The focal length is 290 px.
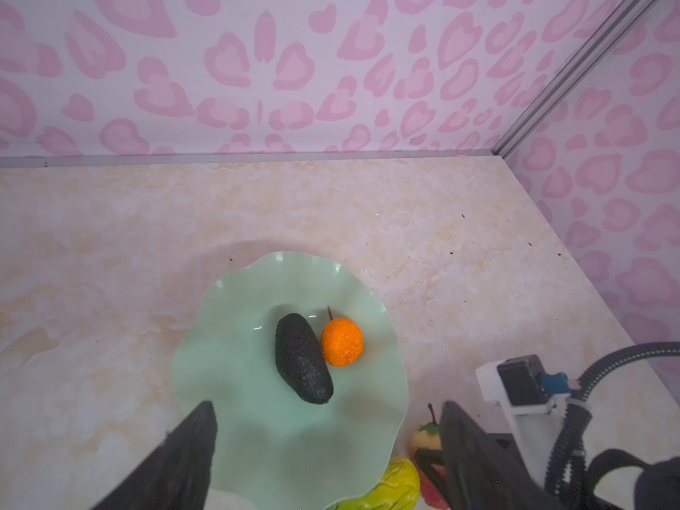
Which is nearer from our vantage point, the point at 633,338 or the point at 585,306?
the point at 585,306

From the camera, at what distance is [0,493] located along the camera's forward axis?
21.5cm

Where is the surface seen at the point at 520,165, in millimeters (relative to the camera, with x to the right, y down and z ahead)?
(440, -206, 720)

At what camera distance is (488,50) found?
49.1cm

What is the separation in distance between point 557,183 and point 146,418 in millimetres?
827

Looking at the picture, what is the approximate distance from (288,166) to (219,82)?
14.8 centimetres

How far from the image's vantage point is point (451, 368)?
393mm

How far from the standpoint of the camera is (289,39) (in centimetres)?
36.9

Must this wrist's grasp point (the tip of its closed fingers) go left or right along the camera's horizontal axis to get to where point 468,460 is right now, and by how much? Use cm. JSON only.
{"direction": "right", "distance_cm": 3.9}

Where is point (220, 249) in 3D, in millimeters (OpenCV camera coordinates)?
(-159, -7, 370)

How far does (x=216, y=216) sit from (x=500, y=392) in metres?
0.375

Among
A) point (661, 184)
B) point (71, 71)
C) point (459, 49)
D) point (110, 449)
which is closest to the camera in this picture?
point (110, 449)

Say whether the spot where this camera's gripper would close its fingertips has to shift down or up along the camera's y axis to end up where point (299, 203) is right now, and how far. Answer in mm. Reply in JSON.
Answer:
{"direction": "up", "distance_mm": 126}

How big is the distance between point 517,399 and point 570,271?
456 mm

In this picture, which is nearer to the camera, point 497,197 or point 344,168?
point 344,168

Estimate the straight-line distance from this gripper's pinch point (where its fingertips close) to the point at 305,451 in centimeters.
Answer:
22.7

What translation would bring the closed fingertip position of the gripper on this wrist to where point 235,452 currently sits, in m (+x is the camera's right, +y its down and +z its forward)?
(-0.086, 0.109, 0.150)

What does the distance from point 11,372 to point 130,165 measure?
0.259 metres

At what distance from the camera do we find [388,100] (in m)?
0.503

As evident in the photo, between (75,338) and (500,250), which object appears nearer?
(75,338)

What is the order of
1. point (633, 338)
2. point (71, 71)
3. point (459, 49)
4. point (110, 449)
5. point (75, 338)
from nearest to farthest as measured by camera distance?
point (110, 449) < point (75, 338) < point (71, 71) < point (459, 49) < point (633, 338)

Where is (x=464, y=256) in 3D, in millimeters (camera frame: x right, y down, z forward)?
(212, 2, 502)

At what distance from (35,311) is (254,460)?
26.4 centimetres

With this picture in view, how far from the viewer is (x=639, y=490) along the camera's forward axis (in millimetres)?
162

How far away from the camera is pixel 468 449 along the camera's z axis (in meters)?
0.077

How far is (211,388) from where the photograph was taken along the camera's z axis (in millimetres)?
262

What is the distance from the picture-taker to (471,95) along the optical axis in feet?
1.843
